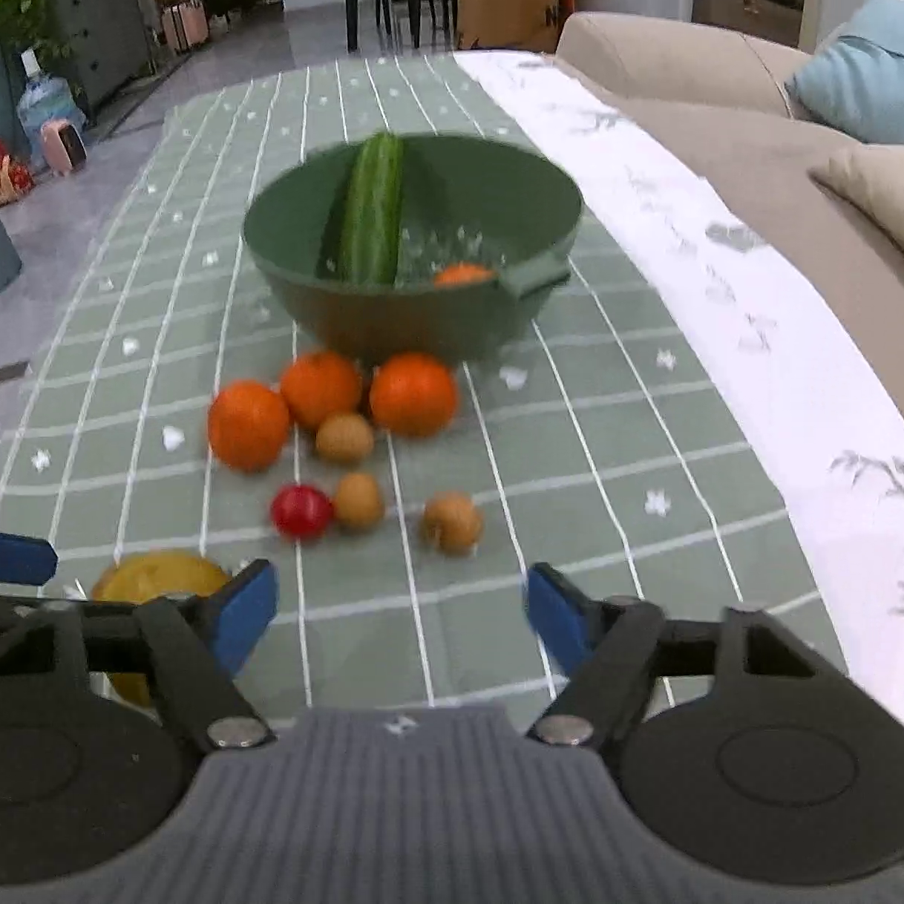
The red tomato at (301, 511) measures 2.8 cm across.
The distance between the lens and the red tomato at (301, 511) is 24.4 cm.
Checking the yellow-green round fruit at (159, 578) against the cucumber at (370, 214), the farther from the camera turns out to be the cucumber.
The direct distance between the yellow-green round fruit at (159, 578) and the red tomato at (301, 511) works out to 7.6 cm.
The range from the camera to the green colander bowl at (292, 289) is 25.6 cm.
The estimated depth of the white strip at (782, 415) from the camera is 27.5 cm.
